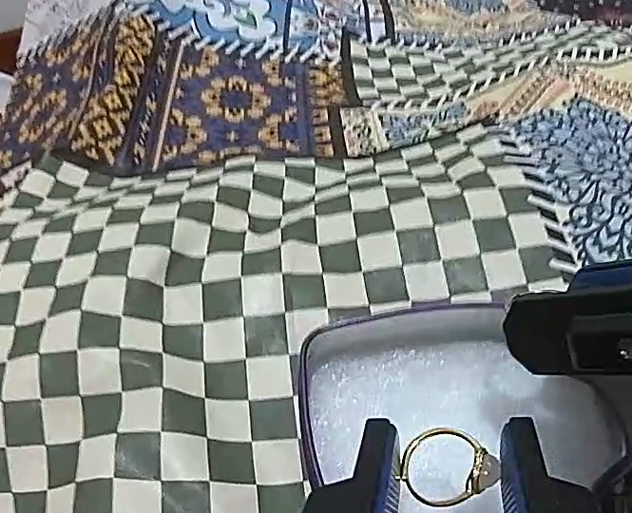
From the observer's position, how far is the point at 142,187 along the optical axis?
0.266 meters

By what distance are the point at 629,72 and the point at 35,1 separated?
1.475 ft

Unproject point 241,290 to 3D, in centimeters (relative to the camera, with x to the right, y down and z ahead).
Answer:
(-2.7, 1.2, 20.8)

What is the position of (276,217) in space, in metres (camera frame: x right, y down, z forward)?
(-0.017, -0.017, 0.248)

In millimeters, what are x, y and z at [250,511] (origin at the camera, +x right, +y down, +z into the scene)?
(-22, 74, 161)

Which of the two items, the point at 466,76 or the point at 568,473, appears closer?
the point at 568,473

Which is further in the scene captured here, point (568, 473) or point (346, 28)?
point (346, 28)

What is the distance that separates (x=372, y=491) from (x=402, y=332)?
0.259ft

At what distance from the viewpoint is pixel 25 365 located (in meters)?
0.180

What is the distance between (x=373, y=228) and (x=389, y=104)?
0.472 feet

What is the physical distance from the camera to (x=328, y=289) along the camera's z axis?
208 mm

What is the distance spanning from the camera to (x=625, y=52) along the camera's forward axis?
32.4cm

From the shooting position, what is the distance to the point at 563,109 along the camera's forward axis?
274mm

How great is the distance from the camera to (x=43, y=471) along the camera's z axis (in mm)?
166

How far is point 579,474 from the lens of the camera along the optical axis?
0.131 m

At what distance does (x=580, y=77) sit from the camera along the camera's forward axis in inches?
12.06

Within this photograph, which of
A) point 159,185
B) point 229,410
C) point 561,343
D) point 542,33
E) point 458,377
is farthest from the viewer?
point 542,33

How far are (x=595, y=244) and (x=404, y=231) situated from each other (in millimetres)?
77

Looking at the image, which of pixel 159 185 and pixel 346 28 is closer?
pixel 159 185

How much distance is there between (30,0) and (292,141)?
0.963 feet

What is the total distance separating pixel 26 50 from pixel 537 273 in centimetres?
40.4

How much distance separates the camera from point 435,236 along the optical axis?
21.9cm

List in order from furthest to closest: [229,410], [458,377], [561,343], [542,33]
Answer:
[542,33] → [229,410] → [458,377] → [561,343]
